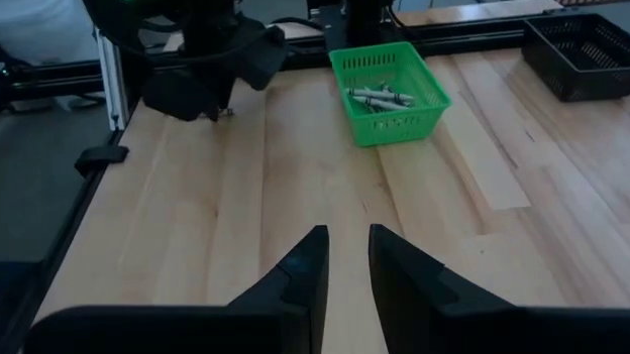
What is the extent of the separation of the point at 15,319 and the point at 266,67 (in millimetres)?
319

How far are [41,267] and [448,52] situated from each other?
600 mm

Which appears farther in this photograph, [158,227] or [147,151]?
[147,151]

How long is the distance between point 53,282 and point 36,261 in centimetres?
3.6

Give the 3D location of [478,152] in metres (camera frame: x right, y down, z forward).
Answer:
(0.190, -0.028, 0.378)

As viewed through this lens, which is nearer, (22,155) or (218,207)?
(218,207)

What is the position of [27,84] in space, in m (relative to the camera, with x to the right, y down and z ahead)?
(-0.471, -0.152, 0.538)

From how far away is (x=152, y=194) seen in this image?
371mm

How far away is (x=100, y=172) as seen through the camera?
401 millimetres

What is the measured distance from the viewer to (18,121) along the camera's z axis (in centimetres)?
196.5

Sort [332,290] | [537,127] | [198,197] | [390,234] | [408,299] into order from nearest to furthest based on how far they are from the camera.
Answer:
[408,299] < [390,234] < [332,290] < [198,197] < [537,127]

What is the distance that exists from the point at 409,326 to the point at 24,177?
7.049 ft

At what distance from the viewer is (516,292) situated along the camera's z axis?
268 millimetres

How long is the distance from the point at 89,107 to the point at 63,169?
0.558m

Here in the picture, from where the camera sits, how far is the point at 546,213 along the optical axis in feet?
1.040

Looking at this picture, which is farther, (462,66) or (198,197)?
(462,66)

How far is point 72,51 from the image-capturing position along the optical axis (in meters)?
1.722

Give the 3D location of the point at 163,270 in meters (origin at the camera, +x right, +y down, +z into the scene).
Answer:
(-0.142, 0.088, 0.305)

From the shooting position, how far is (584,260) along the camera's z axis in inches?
11.08

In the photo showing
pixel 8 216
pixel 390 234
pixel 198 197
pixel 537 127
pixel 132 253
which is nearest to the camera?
pixel 390 234

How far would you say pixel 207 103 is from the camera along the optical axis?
354 millimetres

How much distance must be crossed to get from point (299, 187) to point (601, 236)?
0.961ft

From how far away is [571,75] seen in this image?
399 millimetres
